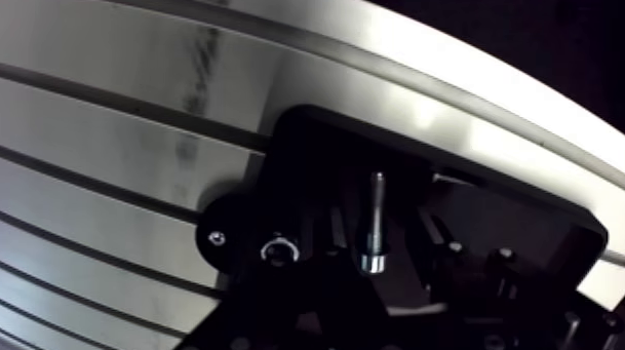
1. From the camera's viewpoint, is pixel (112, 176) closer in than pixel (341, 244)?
no
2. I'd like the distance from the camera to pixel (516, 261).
about 12.5 centimeters
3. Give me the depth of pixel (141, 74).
about 15.9 centimeters
